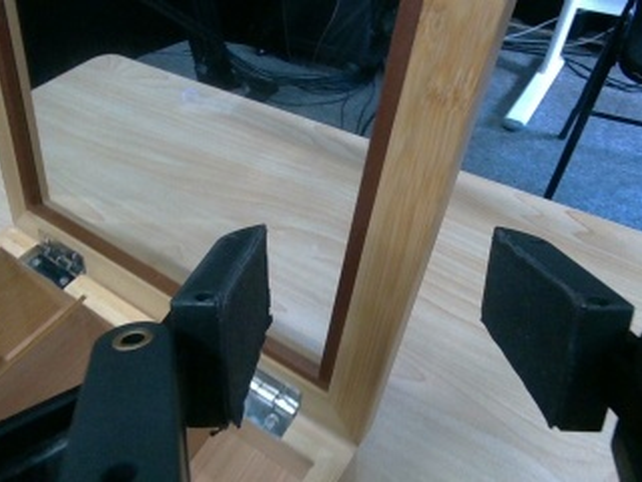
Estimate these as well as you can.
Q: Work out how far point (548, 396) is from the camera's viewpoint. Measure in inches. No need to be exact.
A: The depth is 3in.
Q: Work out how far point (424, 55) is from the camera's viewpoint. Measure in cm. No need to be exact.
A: Point (424, 55) sits about 10cm away.
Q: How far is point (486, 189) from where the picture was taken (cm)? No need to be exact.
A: Approximately 36cm.
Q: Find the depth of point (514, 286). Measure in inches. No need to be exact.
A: That's 3in.
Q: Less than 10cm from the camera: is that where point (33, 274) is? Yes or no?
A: no
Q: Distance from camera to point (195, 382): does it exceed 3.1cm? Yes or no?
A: yes
